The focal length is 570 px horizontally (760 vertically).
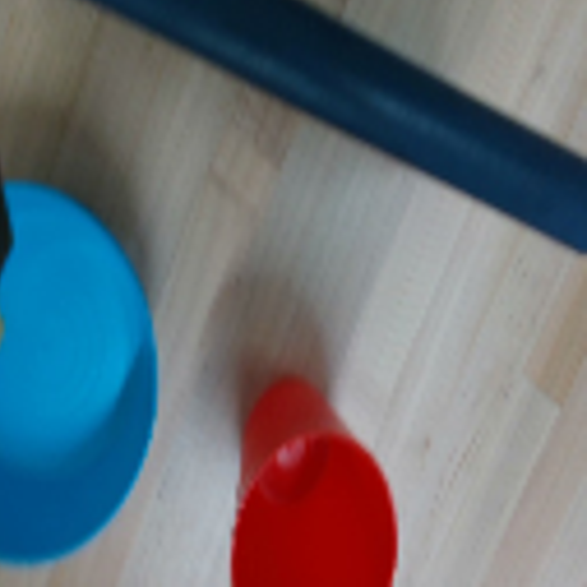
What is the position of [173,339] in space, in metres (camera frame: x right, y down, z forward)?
(-0.069, 0.020, 0.325)

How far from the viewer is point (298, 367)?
337 mm

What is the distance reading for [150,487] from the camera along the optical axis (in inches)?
13.26

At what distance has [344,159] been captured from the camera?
0.321 m

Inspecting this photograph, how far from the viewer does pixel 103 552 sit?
0.338m

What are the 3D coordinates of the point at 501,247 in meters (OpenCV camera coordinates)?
(0.123, -0.020, 0.339)

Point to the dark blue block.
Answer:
(367, 99)

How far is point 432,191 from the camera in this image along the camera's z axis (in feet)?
1.082

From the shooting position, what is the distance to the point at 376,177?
325 mm

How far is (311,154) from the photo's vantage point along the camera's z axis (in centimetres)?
31.8

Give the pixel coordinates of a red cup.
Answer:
[316,492]

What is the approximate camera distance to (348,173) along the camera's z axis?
0.323 meters

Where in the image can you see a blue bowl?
[67,376]
